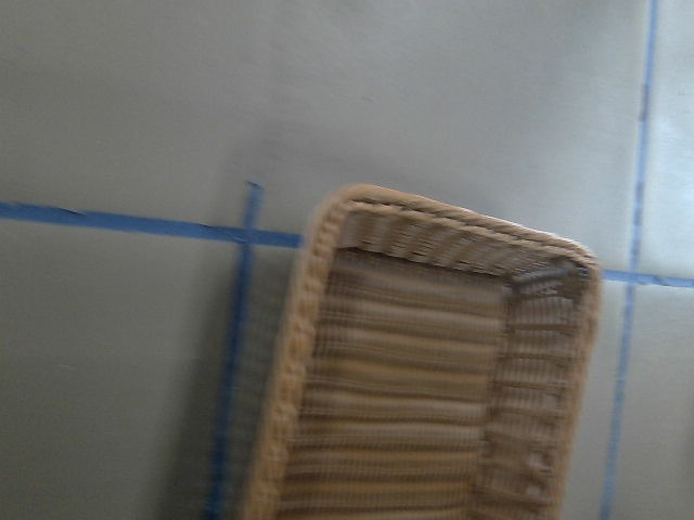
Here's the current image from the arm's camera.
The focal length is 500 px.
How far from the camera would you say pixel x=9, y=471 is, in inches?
Somewhere near 10.8 inches.
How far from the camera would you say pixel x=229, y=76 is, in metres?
Looks like 0.328 metres.
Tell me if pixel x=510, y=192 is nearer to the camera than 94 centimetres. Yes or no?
Yes.
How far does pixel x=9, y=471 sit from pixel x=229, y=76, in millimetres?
About 266 millimetres apart.
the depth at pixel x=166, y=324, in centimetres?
I'd estimate 30.7 centimetres.
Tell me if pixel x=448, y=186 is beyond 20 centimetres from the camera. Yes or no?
Yes.
